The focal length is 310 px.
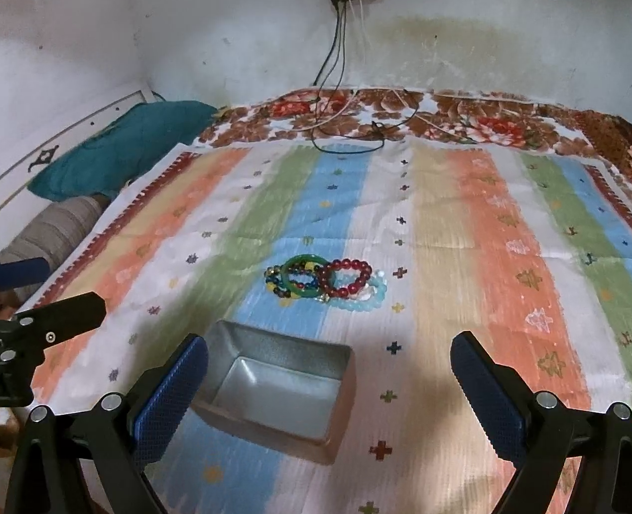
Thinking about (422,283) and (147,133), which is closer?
(422,283)

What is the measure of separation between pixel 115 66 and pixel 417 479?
1.558 meters

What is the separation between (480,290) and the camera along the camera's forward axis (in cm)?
35.2

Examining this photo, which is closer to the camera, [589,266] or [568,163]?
[589,266]

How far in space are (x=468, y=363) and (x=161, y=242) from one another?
1.845ft

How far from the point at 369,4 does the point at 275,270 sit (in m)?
0.911

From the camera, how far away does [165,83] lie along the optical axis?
3.538 feet

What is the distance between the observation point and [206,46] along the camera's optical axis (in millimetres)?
948

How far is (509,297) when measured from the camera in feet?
1.096

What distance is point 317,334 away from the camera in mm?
345

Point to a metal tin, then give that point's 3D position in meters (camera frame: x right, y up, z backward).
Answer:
[281,392], at (-0.037, -0.138, -0.292)

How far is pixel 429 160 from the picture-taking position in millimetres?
633

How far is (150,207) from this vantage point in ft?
2.160

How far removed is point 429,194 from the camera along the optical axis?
0.533 m

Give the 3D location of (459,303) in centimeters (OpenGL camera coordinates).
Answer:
(17.4, -5.7, -34.2)

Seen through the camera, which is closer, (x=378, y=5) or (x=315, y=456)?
(x=315, y=456)

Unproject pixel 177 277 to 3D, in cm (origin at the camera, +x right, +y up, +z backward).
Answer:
(-22.0, -3.3, -45.0)

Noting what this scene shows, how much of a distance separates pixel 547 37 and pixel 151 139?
4.455 feet
